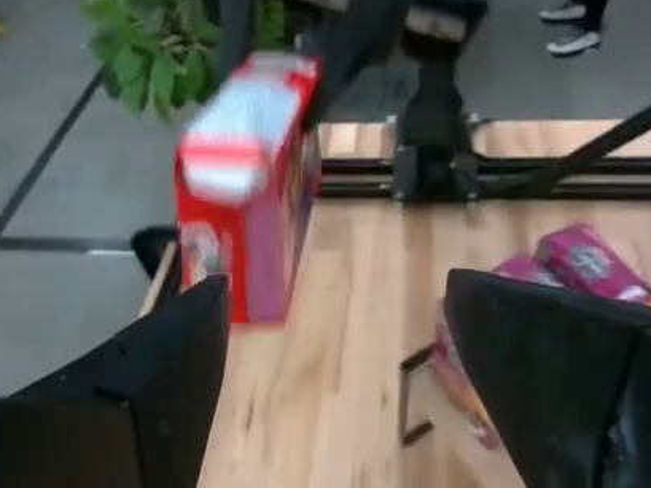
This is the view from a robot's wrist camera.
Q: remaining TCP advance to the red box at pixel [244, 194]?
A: 0.060 metres
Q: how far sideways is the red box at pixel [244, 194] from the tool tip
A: left: 0.024 metres
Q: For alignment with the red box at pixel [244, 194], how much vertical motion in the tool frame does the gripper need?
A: up: 0.003 metres
